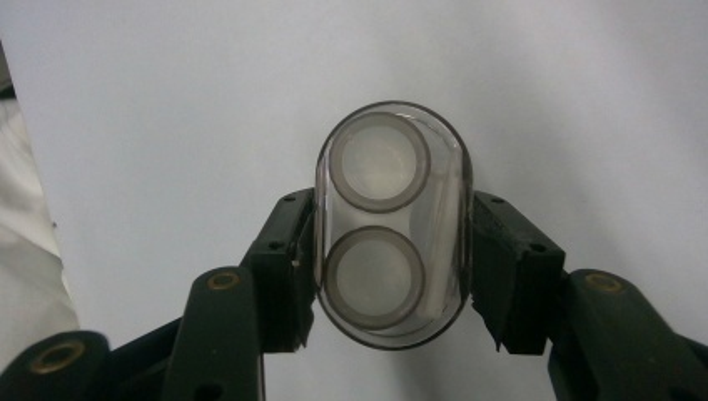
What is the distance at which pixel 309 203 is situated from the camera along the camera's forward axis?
9.6cm

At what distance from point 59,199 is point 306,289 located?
0.151m

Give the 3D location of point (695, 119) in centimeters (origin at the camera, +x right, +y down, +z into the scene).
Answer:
(13.5, -3.2, 14.3)

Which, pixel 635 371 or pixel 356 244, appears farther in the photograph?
pixel 356 244

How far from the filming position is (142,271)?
15.7 centimetres

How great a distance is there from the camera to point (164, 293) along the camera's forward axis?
0.154 metres

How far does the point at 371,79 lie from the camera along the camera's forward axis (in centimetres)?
15.8

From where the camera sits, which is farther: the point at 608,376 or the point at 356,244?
the point at 356,244

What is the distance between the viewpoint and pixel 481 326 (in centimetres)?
14.0

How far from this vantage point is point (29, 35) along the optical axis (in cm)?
17.9

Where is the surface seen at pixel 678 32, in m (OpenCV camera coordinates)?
(0.133, -0.069, 0.148)

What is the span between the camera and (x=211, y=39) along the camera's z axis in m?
0.169

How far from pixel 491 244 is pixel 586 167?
9.3 cm

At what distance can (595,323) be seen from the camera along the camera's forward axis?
5.8 cm

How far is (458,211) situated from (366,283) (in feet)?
0.087

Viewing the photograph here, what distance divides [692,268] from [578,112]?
0.235 feet

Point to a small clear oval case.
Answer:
(393, 226)

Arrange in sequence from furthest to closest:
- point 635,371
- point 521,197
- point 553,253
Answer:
point 521,197
point 553,253
point 635,371
